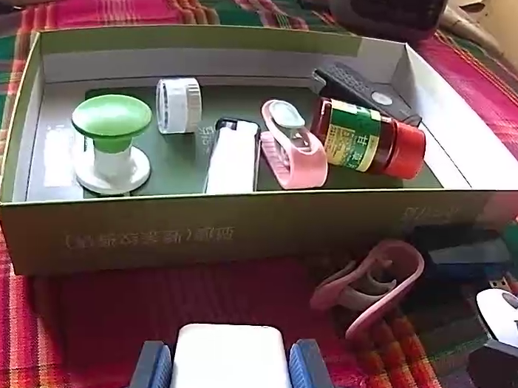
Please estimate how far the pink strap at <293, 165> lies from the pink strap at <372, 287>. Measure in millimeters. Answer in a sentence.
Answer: The distance from the pink strap at <293, 165> to the pink strap at <372, 287> is 63 mm.
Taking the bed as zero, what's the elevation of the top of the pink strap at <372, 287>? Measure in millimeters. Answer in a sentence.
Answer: Measured up from the bed, the highest point of the pink strap at <372, 287> is at 24 mm.
